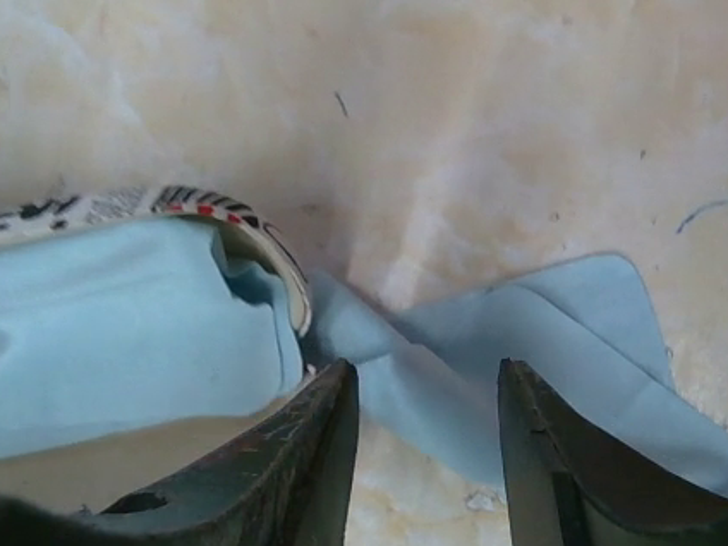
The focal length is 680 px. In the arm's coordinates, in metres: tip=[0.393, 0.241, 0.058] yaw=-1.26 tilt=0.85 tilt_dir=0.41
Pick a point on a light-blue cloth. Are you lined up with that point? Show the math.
Light-blue cloth: at (72, 339)
Going straight down, the gripper lands at: (441, 358)
Offset right in the picture ≈ -0.104 m
Offset up in the picture ≈ 0.002 m
Picture right, in the arm's axes = (cos(yaw), sin(yaw)) = (cos(-1.26), sin(-1.26)) = (0.306, -0.952)
Picture up, in the arm's axes = (-sin(yaw), cos(yaw)) = (0.952, 0.306)
Move = offset right × picture right + offset up × picture up = -0.104 × (0.306, -0.952) + 0.002 × (0.952, 0.306) = (-0.030, 0.100) m
Target = tip + move = (0.393, 0.241) + (-0.030, 0.100) = (0.363, 0.341) m
Distance to move = √((-0.030)² + 0.100²) = 0.104 m
Lined up (within 0.02 m)? 0.104 ≥ 0.02, so no
